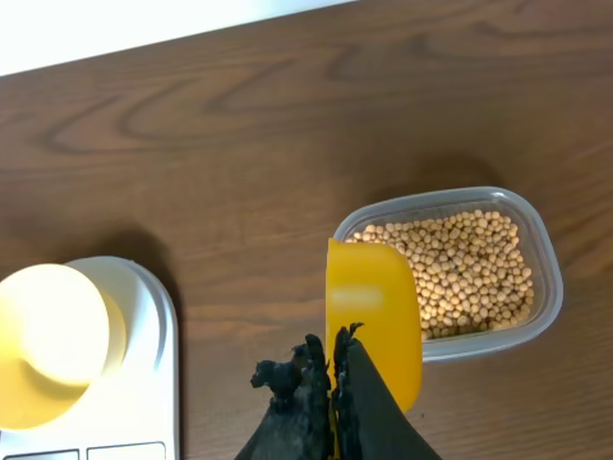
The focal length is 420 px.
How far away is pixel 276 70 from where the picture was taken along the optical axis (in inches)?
18.02

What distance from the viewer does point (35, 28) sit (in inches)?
17.59

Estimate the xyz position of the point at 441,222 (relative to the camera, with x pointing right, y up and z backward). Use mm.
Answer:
(108, 6, -330)

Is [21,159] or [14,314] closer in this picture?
[14,314]

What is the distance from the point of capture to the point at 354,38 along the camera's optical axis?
1.504ft

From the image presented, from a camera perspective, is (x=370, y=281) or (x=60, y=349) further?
(x=60, y=349)

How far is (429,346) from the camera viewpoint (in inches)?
11.43

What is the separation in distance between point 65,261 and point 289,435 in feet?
1.41

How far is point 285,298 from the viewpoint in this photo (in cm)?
38.1

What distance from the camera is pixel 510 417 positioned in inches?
12.85

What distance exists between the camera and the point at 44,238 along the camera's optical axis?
431mm

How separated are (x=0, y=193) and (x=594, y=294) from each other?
1.954 ft

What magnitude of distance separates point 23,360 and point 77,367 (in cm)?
4.6

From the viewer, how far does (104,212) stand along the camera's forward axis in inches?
16.99

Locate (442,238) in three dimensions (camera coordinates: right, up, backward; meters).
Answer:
(0.108, -0.006, -0.326)

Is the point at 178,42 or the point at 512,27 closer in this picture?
the point at 512,27

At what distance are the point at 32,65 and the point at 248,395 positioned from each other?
1.498ft

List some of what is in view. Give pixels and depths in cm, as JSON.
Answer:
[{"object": "bright yellow scoop", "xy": [373, 313], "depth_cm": 12.0}, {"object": "tub", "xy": [548, 288], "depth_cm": 28.7}, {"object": "scale", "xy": [144, 372], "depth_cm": 34.1}]
